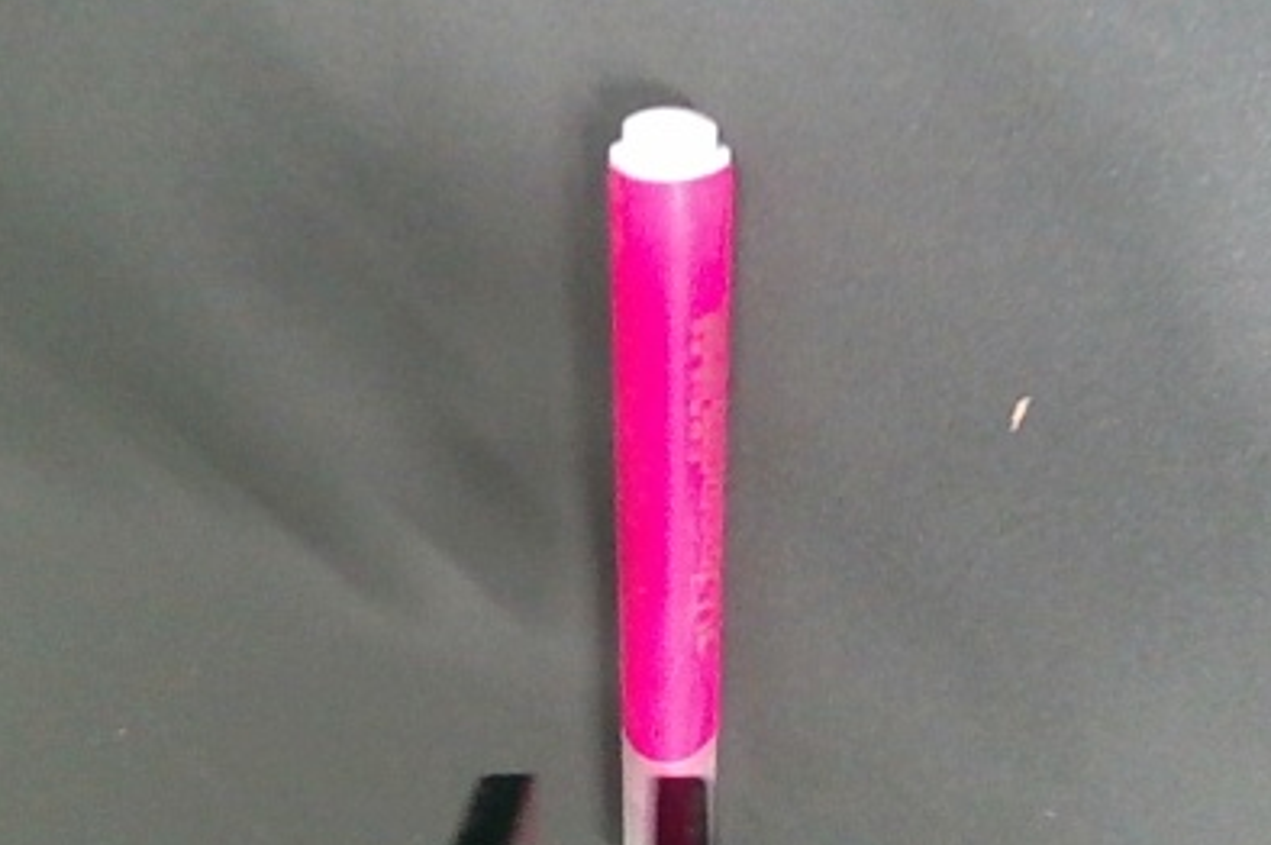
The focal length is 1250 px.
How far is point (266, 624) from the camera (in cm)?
20.5
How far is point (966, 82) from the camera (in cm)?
15.4
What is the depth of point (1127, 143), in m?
0.15
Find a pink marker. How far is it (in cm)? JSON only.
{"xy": [669, 162], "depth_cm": 15.2}
